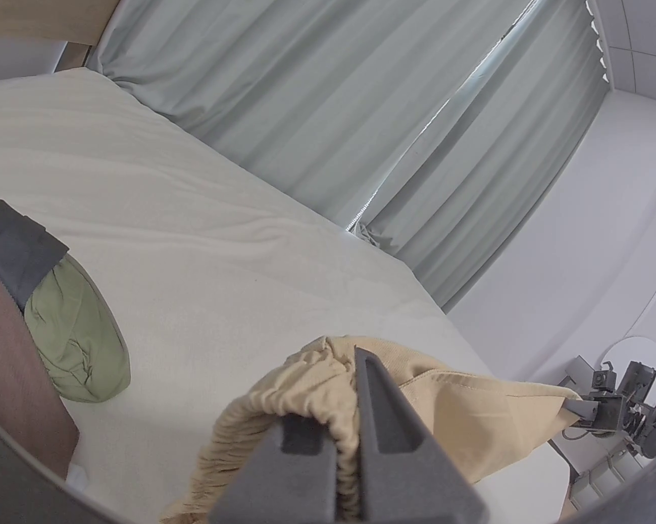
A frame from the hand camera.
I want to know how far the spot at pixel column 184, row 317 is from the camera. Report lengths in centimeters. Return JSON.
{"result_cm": 34.1}

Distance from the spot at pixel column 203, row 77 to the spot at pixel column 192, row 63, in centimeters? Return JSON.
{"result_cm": 7.4}

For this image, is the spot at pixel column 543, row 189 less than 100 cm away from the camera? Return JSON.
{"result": false}

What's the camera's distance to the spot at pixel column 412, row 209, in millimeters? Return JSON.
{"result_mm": 1431}

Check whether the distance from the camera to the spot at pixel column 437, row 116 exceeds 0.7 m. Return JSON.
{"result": true}

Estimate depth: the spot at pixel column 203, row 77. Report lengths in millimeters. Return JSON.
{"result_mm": 787}

